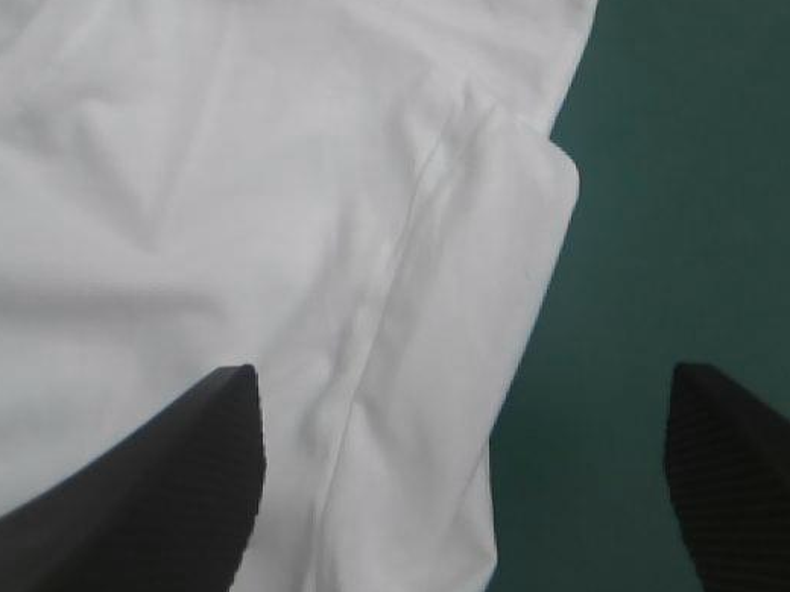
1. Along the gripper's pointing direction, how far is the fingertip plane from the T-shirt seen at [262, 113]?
Something like 194 millimeters.
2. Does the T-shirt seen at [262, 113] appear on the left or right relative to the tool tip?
Confirmed: left.
